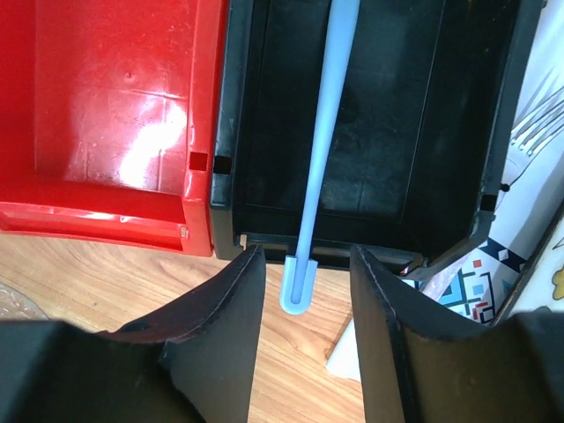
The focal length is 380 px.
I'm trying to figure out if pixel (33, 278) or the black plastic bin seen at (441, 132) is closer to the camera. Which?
The black plastic bin seen at (441, 132)

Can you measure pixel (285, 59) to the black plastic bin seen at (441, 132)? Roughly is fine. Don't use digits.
Nine centimetres

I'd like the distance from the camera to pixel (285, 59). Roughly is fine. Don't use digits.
Twenty-one centimetres

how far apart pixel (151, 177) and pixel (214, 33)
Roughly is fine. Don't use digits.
Eleven centimetres

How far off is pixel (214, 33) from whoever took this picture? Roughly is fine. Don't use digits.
Fourteen centimetres

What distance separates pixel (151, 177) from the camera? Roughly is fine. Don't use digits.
Twenty-three centimetres

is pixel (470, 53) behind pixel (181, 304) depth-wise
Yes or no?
Yes

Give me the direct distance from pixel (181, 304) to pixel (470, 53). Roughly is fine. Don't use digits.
Seventeen centimetres

